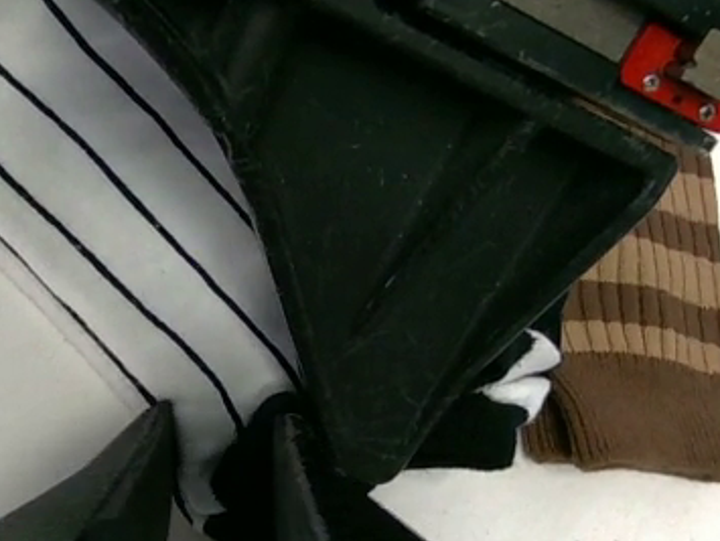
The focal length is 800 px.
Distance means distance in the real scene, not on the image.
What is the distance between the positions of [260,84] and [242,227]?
63 millimetres

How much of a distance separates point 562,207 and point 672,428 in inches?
4.27

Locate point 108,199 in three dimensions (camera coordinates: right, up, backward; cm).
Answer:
(-5.0, 1.4, -15.5)

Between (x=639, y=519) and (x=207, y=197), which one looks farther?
(x=639, y=519)

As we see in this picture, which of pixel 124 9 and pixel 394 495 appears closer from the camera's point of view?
pixel 124 9

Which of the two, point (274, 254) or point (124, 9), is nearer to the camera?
point (124, 9)

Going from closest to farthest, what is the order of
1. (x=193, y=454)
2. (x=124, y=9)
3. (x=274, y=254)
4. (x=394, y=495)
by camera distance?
1. (x=124, y=9)
2. (x=274, y=254)
3. (x=193, y=454)
4. (x=394, y=495)

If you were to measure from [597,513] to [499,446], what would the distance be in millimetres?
59

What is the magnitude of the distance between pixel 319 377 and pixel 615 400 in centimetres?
9.6

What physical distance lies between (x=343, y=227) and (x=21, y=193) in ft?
0.22

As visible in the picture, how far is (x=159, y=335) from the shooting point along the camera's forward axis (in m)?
0.15

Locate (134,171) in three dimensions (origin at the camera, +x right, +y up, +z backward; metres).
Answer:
(-0.046, 0.020, -0.159)

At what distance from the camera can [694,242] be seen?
0.24 metres

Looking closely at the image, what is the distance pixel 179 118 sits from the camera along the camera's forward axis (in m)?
0.17

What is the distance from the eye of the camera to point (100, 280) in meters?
0.15

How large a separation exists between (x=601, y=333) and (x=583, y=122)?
4.27 inches

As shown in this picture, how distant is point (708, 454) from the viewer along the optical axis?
212 millimetres

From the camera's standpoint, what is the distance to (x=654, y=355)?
216 millimetres

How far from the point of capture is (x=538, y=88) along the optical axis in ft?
0.36

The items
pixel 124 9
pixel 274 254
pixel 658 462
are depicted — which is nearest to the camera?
pixel 124 9

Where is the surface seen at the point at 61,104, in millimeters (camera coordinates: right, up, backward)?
(-60, 34, -156)

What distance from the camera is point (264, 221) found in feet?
0.39

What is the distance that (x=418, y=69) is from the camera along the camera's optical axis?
0.365 ft
